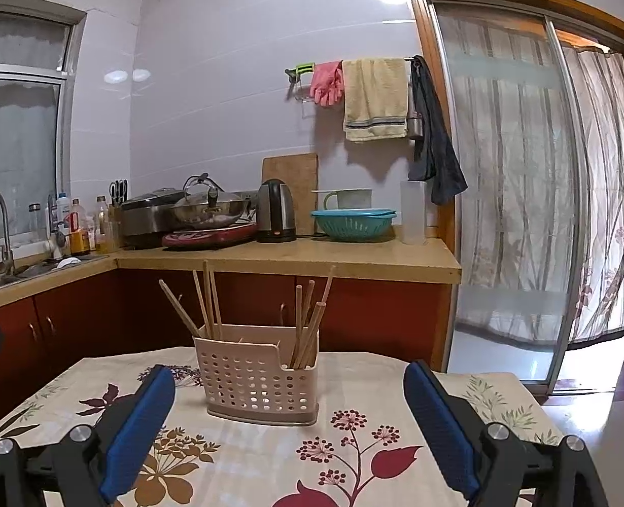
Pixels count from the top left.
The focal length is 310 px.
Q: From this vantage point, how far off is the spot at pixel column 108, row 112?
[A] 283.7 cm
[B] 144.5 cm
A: B
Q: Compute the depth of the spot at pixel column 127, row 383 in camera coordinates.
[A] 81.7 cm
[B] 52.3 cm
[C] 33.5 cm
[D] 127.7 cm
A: B
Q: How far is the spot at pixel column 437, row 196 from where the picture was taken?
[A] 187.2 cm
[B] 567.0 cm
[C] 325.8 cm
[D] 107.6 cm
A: D
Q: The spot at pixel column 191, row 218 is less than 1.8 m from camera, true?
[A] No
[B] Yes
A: B
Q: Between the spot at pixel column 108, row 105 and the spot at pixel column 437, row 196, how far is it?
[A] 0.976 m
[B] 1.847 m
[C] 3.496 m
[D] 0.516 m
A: B
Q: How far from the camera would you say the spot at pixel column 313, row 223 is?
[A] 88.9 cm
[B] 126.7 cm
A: B
